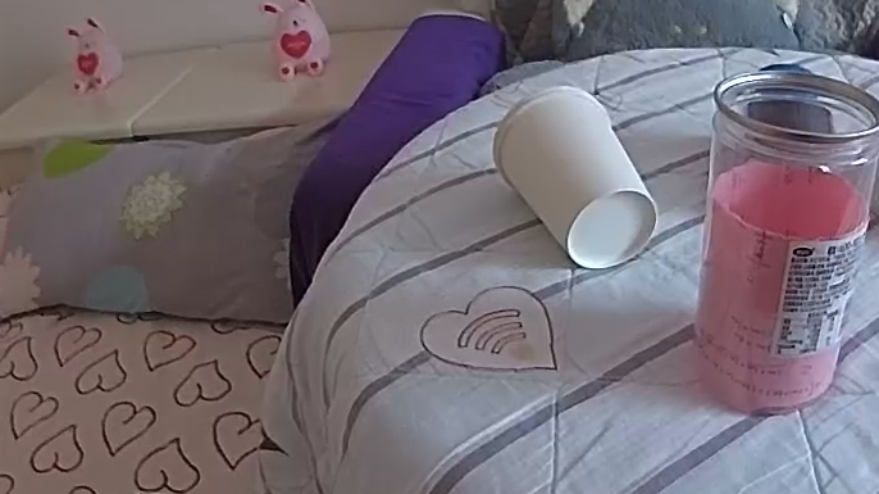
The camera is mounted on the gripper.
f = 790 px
- Is the white paper cup @ 560,155 broader than 6 inches? Return JSON.
- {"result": false}
- If the grey pillow @ 119,225 were picked up and set down at the white paper cup @ 560,155, which way would it have moved across the image: left or right? Return JSON.
- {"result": "right"}
- What depth direction, closer to the camera or farther from it, takes the white paper cup @ 560,155 to the grey pillow @ 119,225? Return JSON.
- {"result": "farther"}
